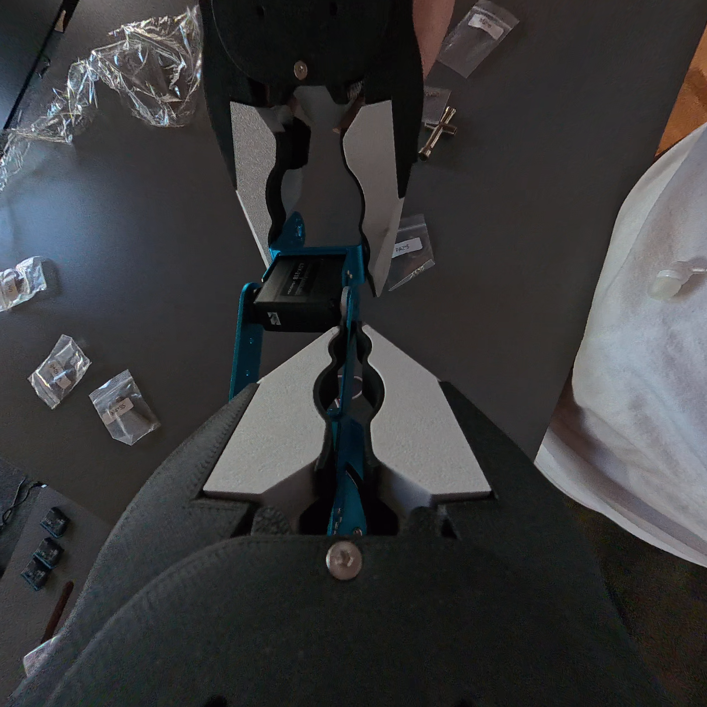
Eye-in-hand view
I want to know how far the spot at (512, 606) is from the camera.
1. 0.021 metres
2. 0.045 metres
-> 2
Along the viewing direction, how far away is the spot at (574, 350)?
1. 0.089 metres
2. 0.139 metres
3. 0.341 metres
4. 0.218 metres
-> 4
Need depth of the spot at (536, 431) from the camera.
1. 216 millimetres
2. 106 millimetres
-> 1
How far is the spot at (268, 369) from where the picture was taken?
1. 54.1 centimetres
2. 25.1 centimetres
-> 2
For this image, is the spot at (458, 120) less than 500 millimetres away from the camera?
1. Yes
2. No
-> 1
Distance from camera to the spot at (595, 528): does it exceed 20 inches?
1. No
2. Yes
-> 2
